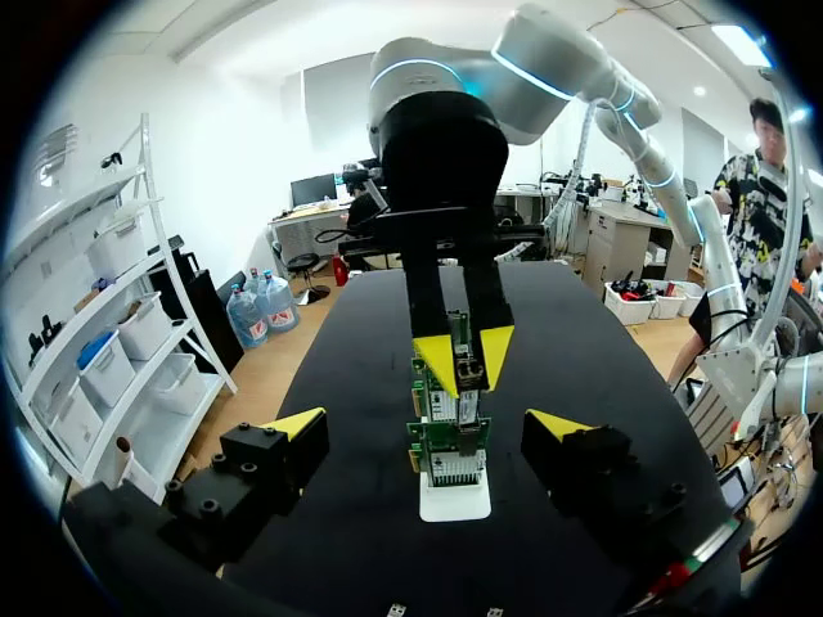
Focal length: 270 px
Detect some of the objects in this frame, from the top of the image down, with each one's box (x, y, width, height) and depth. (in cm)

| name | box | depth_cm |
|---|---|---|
| black computer monitor | [291, 174, 46, 33] | 281.7 |
| black stool | [287, 253, 43, 53] | 215.9 |
| red fire extinguisher | [333, 253, 15, 34] | 246.7 |
| clear water bottle | [261, 270, 39, 62] | 186.8 |
| white storage bin | [604, 283, 51, 42] | 155.3 |
| clear water bottle | [226, 284, 41, 64] | 170.2 |

